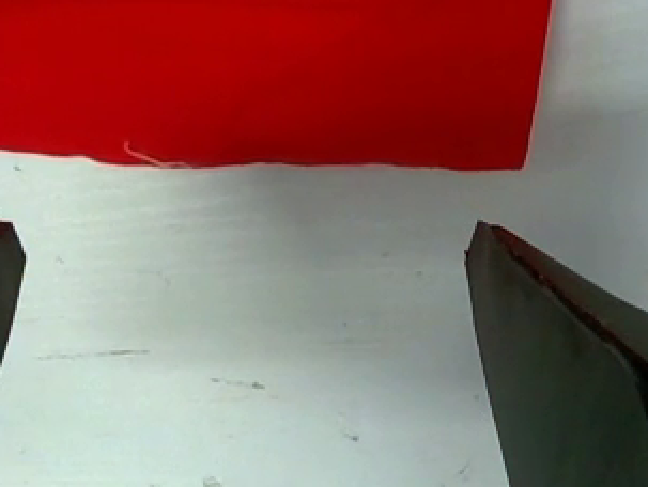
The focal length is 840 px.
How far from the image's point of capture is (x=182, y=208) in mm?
228

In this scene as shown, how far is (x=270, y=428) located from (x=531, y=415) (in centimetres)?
14.8

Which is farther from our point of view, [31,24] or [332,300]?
[332,300]

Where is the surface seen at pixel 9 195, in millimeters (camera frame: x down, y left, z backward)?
(-14, 90, -234)

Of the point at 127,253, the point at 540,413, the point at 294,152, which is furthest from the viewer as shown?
the point at 127,253

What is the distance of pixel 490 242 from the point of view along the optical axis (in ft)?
0.465

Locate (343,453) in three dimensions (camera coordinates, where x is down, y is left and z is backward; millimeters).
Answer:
(62, -5, -258)

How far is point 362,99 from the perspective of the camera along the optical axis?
205 millimetres

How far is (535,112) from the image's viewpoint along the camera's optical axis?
7.90 inches

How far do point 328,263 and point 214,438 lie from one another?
0.238ft

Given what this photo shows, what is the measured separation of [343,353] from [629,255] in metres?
0.081

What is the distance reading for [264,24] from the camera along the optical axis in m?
0.200

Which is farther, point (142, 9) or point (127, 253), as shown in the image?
point (127, 253)

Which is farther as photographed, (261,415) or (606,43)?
(261,415)

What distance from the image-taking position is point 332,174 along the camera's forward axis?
0.713 feet

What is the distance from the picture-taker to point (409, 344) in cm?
23.8

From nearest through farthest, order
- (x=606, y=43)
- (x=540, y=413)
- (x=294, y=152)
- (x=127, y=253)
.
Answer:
(x=540, y=413), (x=606, y=43), (x=294, y=152), (x=127, y=253)

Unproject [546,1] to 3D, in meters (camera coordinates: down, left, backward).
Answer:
(-0.055, -0.051, -0.188)

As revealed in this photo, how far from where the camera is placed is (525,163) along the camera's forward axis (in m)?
0.208

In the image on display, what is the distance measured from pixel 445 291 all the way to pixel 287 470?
0.263 ft

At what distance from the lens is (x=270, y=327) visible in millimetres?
242

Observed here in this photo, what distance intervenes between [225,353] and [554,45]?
0.126 metres
